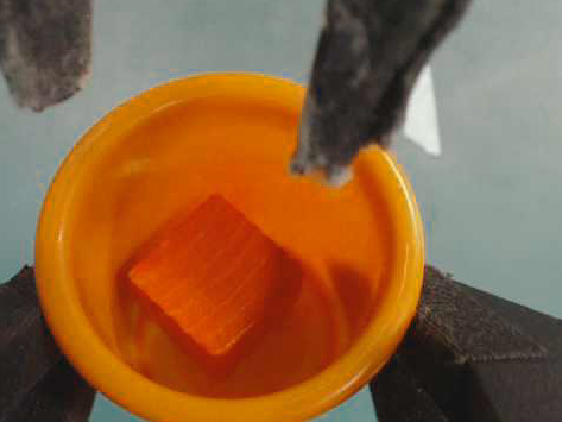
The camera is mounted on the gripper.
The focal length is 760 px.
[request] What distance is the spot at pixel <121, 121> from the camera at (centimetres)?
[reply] Its depth is about 12.5 cm.
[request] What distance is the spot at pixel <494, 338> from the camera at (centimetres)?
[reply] Its depth is about 10.2 cm.
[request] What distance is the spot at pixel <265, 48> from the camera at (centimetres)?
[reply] Its depth is about 27.7 cm.
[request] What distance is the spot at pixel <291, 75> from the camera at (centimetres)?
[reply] Its depth is about 27.3 cm.
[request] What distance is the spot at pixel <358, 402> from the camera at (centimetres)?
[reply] Its depth is about 22.4 cm.
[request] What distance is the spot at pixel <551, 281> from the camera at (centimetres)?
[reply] Its depth is about 24.5 cm.
